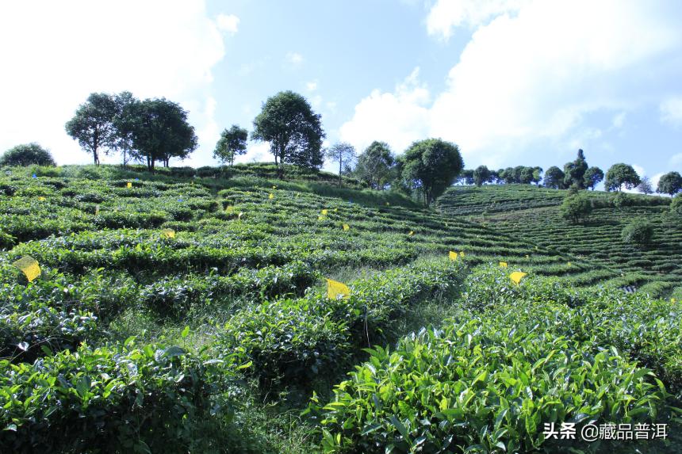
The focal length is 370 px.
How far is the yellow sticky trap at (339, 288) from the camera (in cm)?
520.7
